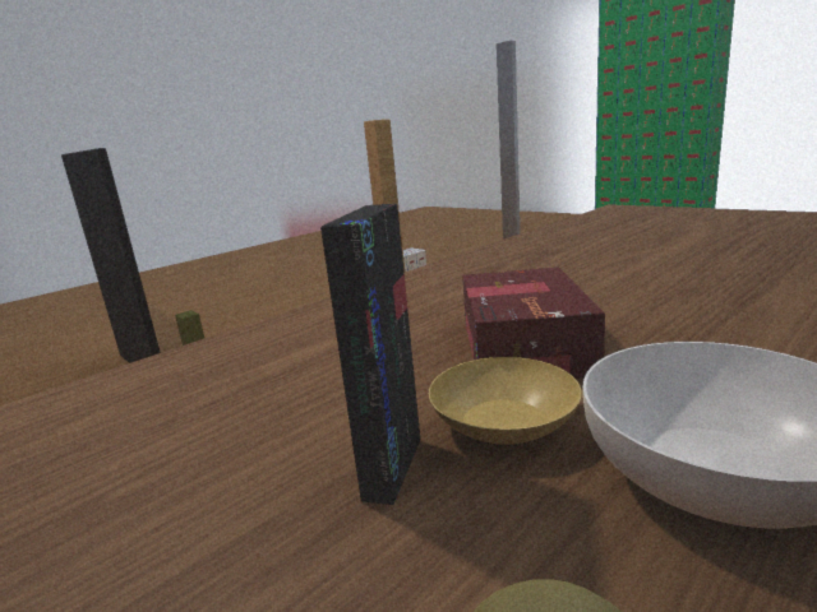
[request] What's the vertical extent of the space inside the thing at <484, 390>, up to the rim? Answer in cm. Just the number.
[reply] 2.5
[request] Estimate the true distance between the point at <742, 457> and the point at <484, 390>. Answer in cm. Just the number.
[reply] 16.8
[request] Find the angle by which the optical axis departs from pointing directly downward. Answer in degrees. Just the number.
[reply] 72
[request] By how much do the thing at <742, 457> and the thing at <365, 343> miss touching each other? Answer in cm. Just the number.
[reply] 10.4
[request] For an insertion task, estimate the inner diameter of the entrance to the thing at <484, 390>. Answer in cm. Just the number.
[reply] 10.1
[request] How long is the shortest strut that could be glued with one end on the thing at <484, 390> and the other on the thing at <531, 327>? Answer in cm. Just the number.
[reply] 0.6
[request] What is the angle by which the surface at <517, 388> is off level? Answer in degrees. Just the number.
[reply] 39
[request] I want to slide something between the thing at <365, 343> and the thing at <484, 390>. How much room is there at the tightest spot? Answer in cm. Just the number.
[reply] 1.0
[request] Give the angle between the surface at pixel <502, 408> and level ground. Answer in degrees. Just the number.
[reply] 0
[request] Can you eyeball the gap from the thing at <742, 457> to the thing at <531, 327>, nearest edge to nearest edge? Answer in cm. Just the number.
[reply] 5.7
